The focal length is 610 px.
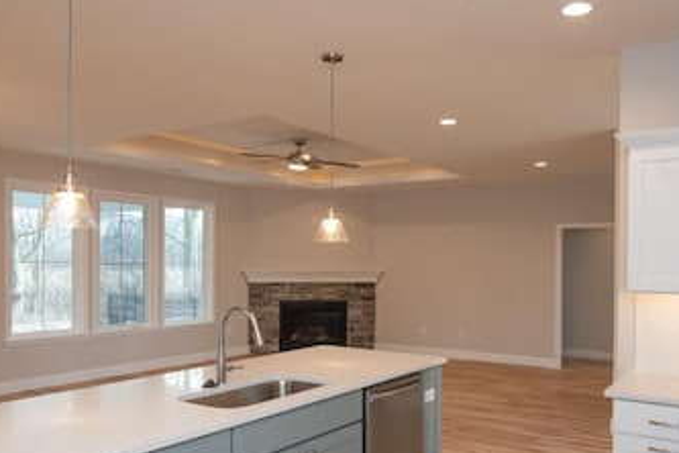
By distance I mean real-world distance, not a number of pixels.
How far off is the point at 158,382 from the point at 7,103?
9.68 feet

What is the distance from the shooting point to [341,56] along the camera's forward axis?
3.58 metres

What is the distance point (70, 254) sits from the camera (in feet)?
24.1

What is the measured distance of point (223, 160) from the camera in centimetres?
783

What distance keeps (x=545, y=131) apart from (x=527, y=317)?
375cm

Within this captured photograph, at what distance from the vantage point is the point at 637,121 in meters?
3.30

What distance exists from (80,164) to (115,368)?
2.48 m

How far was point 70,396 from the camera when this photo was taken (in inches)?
105

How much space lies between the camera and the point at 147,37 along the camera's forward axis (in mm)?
3376

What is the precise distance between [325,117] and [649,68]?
8.19ft

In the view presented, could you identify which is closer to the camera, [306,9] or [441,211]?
[306,9]

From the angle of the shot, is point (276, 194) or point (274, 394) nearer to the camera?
point (274, 394)

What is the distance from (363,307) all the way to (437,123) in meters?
5.10

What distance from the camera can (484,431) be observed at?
5.20m

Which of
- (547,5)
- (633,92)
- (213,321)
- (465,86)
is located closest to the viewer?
(547,5)

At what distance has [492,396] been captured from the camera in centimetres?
650

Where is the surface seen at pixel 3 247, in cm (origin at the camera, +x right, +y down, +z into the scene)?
(-357, 25, 680)

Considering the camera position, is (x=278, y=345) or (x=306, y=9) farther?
(x=278, y=345)

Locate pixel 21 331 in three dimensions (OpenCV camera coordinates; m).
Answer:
(-3.48, 1.18, 6.94)

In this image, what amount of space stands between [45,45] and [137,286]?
495 centimetres

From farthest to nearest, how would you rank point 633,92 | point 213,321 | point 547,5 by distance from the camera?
point 213,321 > point 633,92 > point 547,5

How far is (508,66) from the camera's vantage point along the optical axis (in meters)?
3.71

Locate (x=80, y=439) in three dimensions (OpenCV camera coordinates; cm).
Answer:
(-85, 70, 203)
